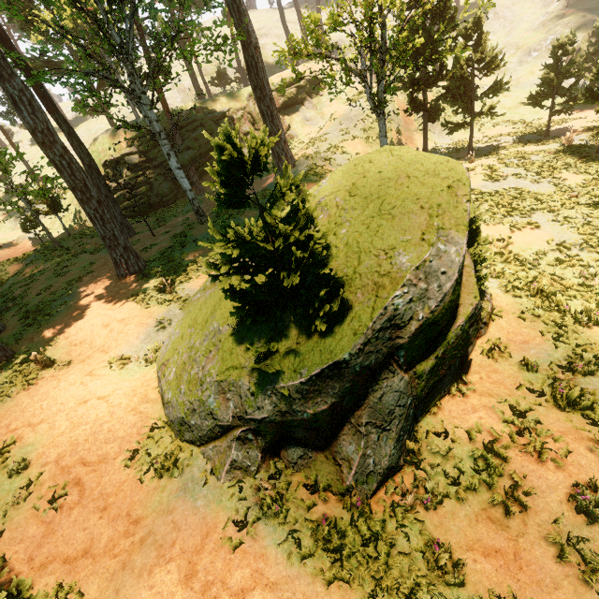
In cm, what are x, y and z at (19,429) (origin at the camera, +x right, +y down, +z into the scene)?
(-876, 405, 936)

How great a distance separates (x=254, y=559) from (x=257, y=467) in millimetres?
1585

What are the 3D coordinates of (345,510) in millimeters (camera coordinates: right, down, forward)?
(928, 4228, 6000)

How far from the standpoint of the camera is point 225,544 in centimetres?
578

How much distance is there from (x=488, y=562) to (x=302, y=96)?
4197 cm

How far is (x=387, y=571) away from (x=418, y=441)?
8.28ft

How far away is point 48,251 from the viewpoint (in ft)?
80.2

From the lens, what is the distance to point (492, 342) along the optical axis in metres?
8.37

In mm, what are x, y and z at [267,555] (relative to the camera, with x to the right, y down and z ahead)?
(-598, 4741, 5547)

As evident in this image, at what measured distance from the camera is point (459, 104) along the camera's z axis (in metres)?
22.7

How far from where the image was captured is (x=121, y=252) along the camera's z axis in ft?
52.6

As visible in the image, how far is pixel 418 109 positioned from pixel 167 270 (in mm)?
22125

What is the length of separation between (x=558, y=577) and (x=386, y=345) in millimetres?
4583

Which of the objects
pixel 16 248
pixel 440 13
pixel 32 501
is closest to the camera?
pixel 32 501

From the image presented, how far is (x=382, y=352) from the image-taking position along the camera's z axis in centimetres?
564

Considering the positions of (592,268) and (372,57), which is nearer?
(592,268)

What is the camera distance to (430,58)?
20922mm

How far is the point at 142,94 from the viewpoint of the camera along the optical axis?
57.2 ft

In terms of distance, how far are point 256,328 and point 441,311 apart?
4022 mm

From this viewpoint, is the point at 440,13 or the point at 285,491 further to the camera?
the point at 440,13

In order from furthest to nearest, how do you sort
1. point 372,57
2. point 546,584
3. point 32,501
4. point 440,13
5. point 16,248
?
point 16,248 → point 440,13 → point 372,57 → point 32,501 → point 546,584

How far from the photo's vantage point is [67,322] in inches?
553

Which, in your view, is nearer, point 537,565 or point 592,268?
point 537,565
